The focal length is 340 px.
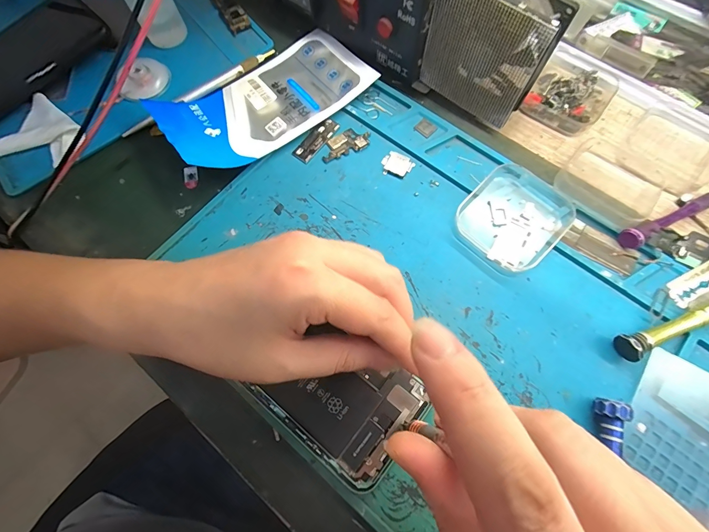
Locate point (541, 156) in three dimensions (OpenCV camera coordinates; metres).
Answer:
(0.147, -0.087, 0.267)

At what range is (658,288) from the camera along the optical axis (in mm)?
221

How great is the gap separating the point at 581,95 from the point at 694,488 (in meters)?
0.266

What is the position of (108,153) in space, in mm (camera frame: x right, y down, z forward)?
(-200, -92, 278)

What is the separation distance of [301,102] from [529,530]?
288 millimetres

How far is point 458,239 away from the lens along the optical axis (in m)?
0.241

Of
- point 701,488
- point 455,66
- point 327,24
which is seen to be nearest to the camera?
point 701,488

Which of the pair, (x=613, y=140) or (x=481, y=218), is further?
(x=613, y=140)

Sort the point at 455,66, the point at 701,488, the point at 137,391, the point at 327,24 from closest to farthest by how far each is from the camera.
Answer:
the point at 701,488 → the point at 455,66 → the point at 327,24 → the point at 137,391

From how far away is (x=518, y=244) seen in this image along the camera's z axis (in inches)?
9.21

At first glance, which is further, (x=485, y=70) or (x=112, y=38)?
(x=112, y=38)

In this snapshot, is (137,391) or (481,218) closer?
(481,218)

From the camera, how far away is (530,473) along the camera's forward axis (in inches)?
2.98

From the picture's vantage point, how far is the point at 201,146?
252mm

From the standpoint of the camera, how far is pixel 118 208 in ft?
0.865

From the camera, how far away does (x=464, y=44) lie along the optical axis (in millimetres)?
231

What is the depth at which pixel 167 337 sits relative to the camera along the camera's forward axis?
0.151m

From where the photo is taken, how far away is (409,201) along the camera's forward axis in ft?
0.829

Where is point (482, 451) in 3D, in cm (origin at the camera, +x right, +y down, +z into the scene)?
(3.0, 4.3, 7.9)

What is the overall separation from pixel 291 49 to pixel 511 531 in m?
0.350

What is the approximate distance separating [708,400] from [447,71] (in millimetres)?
270

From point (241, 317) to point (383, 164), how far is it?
0.167 meters

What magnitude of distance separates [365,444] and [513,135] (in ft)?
0.832
